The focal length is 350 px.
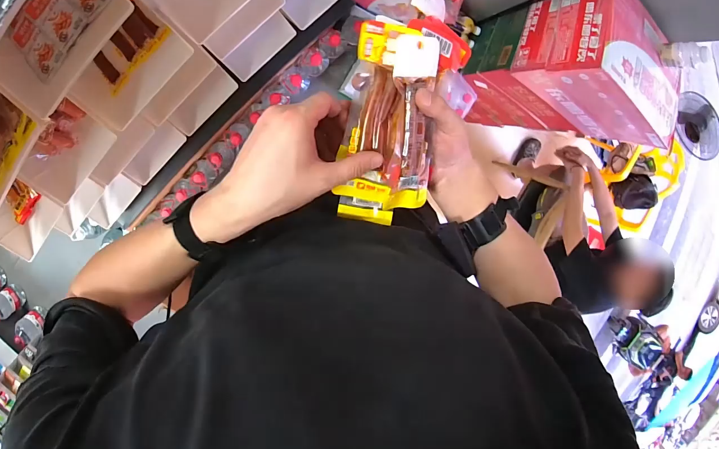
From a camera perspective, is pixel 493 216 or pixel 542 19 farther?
pixel 542 19

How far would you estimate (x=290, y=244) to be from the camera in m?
0.332

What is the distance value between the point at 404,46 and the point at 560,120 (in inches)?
40.21

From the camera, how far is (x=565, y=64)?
596 mm

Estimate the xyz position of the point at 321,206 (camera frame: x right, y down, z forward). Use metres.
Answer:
(-0.042, -0.020, 0.383)

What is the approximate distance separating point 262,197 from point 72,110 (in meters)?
0.549

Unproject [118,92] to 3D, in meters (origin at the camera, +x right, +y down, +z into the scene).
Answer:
(-0.468, -0.242, 0.514)

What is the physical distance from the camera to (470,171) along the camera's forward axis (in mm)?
382

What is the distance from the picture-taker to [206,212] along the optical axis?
279 millimetres

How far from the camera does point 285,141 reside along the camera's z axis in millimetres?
268

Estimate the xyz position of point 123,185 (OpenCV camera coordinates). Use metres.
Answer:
(-0.724, -0.094, 0.880)

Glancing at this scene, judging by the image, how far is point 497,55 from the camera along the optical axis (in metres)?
0.906

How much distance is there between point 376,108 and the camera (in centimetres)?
31.1

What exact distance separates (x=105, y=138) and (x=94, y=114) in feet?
0.212

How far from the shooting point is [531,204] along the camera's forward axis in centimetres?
150.2

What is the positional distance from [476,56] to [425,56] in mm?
850

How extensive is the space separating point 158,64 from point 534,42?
0.910 metres

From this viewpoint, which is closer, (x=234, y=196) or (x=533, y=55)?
(x=234, y=196)

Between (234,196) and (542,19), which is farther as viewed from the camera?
(542,19)

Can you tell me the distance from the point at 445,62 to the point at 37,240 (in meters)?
0.873

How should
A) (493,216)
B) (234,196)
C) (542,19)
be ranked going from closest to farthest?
1. (234,196)
2. (493,216)
3. (542,19)

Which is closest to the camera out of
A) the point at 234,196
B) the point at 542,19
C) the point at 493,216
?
the point at 234,196

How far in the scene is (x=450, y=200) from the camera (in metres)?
0.395
